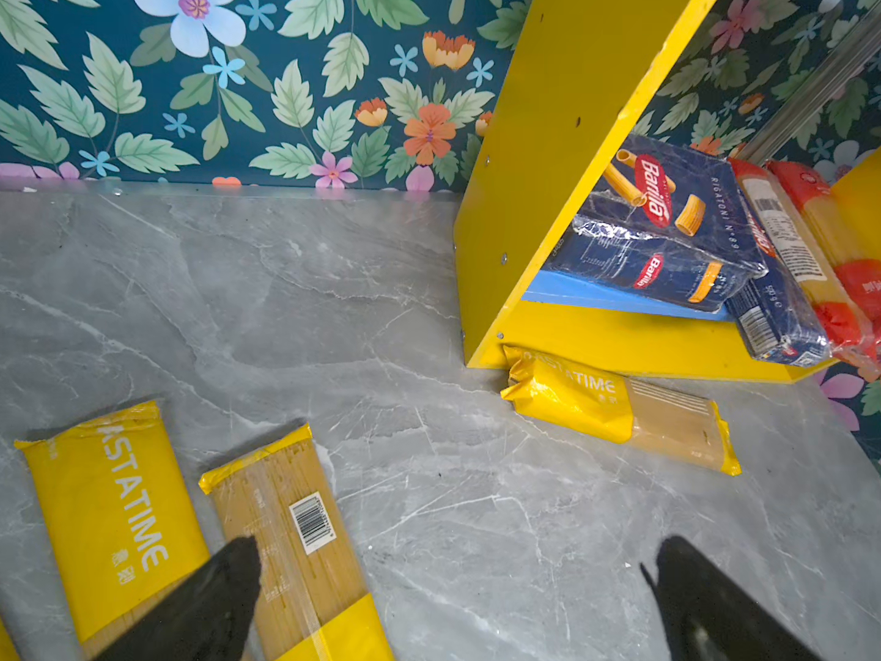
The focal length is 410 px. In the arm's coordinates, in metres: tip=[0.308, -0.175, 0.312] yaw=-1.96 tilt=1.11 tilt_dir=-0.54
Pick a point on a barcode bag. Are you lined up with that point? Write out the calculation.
Barcode bag: pixel (320, 630)
Spot straight below the gripper: (357, 618)
Offset right in the image ≈ -0.026 m
Offset up in the image ≈ -0.006 m
Image right, in the arm's axes = (cos(yaw), sin(yaw)) = (cos(-1.96), sin(-1.96)) = (-0.379, -0.925)
Image up, in the arm's axes = (-sin(yaw), cos(yaw)) = (0.925, -0.379)
Move = offset right * image right + offset up * image up = -0.026 * (-0.379, -0.925) + (-0.006) * (0.925, -0.379) = (0.004, 0.026) m
Target = tip + move = (0.308, -0.175) + (0.004, 0.026) = (0.312, -0.149) m
Distance to move = sqrt(0.004^2 + 0.026^2) = 0.026 m
Lined up (within 0.02 m)? 0.026 >= 0.02, so no
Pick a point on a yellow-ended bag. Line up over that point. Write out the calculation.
Yellow-ended bag: pixel (634, 413)
Spot straight below the gripper: (357, 618)
Offset right in the image ≈ 0.279 m
Offset up in the image ≈ 0.178 m
Image right, in the arm's axes = (cos(yaw), sin(yaw)) = (cos(-1.96), sin(-1.96)) = (-0.379, -0.925)
Image up, in the arm's axes = (-sin(yaw), cos(yaw)) = (0.925, -0.379)
Move = offset right * image right + offset up * image up = 0.279 * (-0.379, -0.925) + 0.178 * (0.925, -0.379) = (0.059, -0.326) m
Target = tip + move = (0.308, -0.175) + (0.059, -0.326) = (0.367, -0.501) m
Distance to move = sqrt(0.059^2 + (-0.326)^2) = 0.331 m
Lined up before the move (within 0.02 m)? 0.331 >= 0.02, so no
